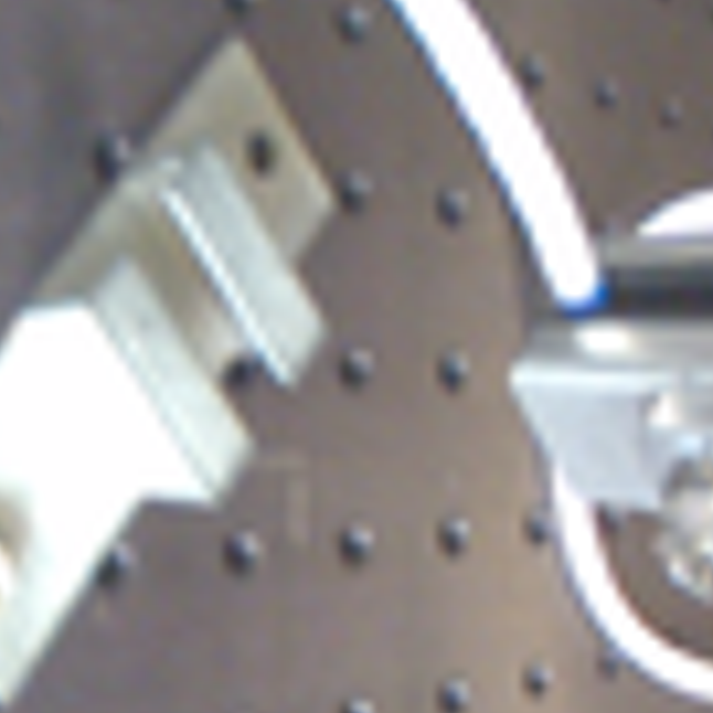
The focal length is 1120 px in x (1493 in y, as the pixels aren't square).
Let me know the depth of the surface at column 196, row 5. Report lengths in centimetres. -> Approx. 18.6 cm
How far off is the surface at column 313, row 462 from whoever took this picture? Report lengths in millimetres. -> Approx. 199 mm
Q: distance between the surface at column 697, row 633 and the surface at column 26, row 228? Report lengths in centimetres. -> Approx. 18.3 cm
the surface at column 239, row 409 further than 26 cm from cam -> No
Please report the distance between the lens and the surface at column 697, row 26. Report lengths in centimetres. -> Approx. 27.6 cm
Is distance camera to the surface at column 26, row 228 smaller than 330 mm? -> Yes
